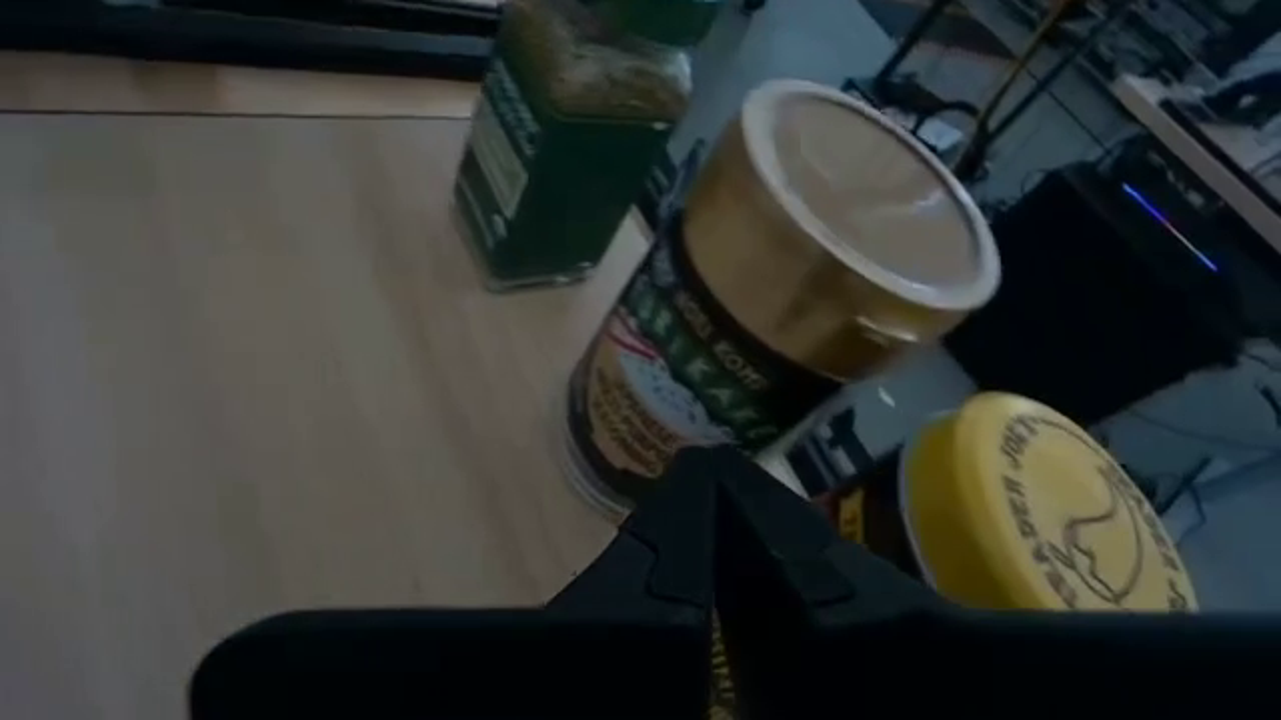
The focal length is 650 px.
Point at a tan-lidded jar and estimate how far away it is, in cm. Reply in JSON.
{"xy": [825, 261], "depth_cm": 10.9}
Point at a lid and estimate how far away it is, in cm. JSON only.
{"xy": [1033, 523], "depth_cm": 9.4}
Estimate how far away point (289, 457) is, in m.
0.161
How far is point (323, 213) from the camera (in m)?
0.203
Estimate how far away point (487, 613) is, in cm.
3.5
